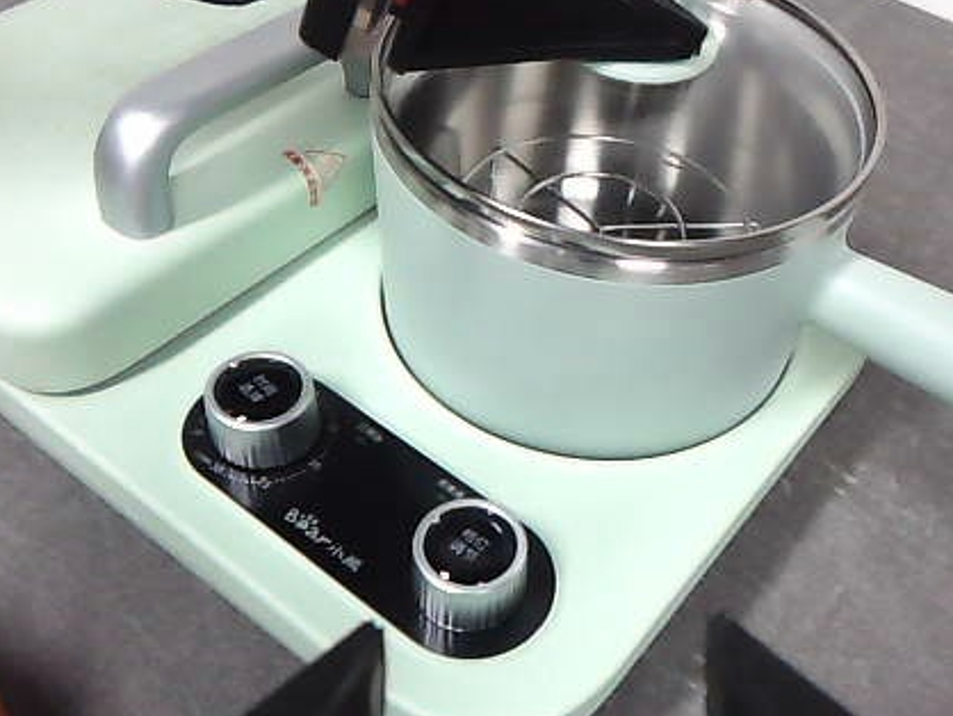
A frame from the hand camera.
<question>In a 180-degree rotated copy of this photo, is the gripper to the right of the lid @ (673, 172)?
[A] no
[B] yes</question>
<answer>B</answer>
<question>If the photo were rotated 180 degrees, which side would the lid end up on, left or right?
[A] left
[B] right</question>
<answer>A</answer>
